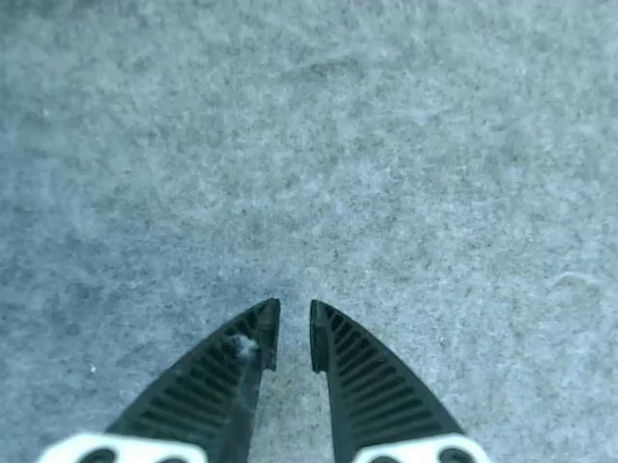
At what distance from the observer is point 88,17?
0.157 metres

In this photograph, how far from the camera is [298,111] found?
16.7 cm

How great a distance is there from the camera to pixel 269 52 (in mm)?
168

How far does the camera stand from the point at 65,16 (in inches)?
6.11

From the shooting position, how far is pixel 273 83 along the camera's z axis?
0.548 ft

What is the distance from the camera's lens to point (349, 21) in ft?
0.579

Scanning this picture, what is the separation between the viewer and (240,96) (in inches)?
6.41
